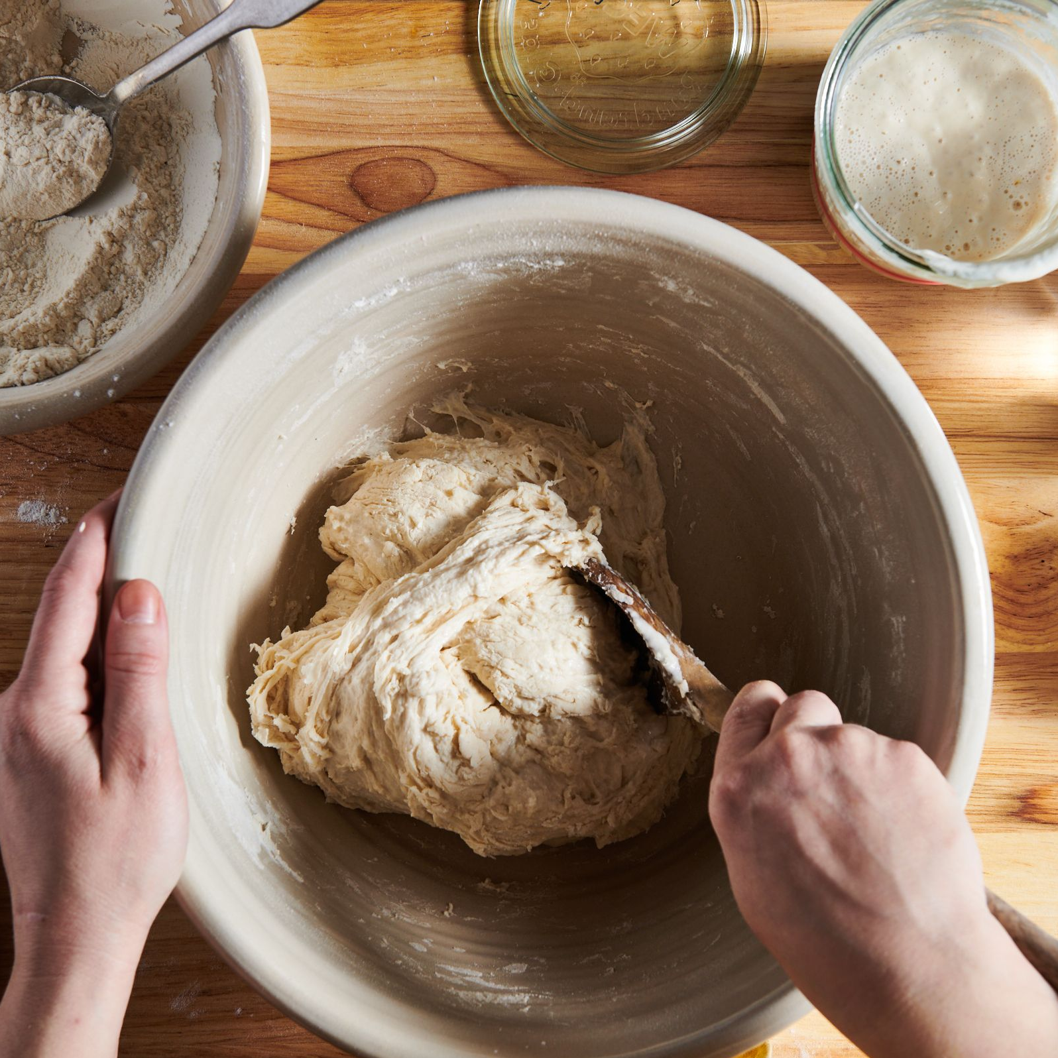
Along the viewing direction, how far away is the sticky bread dough, in inches?
It's roughly 18.8 inches from the lens.

Along the viewing direction, how far away is the point at (378, 517), in inches?
It's roughly 19.4 inches from the lens.

Along the viewing direction, how far away is the point at (663, 46), in inches?
It's roughly 20.3 inches from the lens.

Along the viewing direction, how far away is the point at (986, 374), in inches?
It's roughly 20.0 inches from the lens.

